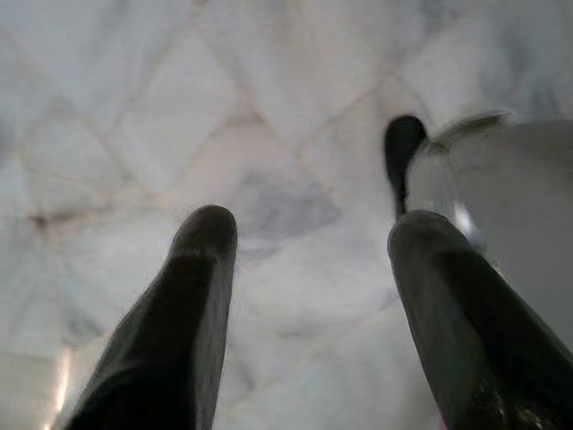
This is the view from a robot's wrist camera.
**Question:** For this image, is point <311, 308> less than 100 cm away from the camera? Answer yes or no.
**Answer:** Yes.

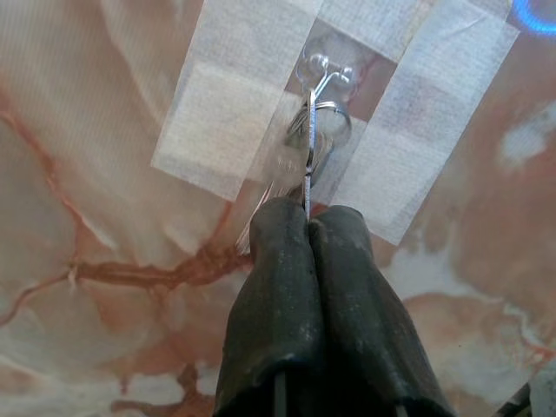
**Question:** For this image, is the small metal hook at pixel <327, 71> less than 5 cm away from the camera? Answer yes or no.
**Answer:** No.

